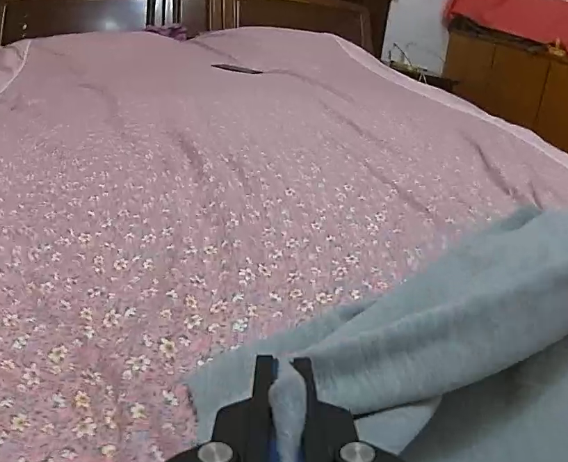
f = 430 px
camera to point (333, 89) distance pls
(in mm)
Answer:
1012
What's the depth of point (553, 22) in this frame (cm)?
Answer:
183.9
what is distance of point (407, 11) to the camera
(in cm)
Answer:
224.9
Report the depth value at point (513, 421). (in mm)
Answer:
190
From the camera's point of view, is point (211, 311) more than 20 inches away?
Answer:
No
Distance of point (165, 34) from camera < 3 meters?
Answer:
Yes
